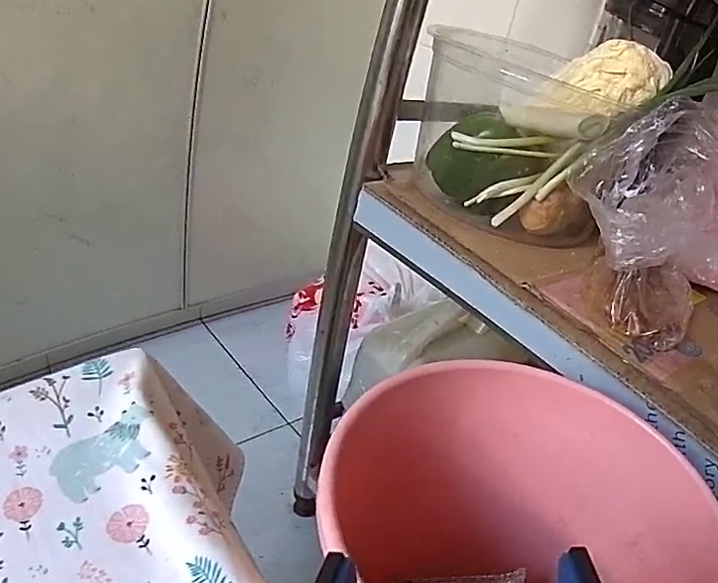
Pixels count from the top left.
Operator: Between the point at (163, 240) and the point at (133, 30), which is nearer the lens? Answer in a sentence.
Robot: Looking at the point at (133, 30) and the point at (163, 240), the camera sits closer to the point at (133, 30).
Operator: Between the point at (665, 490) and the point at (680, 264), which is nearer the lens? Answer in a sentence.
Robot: Looking at the point at (680, 264) and the point at (665, 490), the camera sits closer to the point at (665, 490).
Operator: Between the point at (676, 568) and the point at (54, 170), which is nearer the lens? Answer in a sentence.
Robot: Looking at the point at (54, 170) and the point at (676, 568), the camera sits closer to the point at (676, 568).
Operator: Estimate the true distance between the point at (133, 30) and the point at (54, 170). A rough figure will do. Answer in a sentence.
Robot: The estimated distance from the point at (54, 170) to the point at (133, 30) is 9 in.
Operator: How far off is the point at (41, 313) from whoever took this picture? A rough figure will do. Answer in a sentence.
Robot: The estimated depth of the point at (41, 313) from the camera is 37 in.
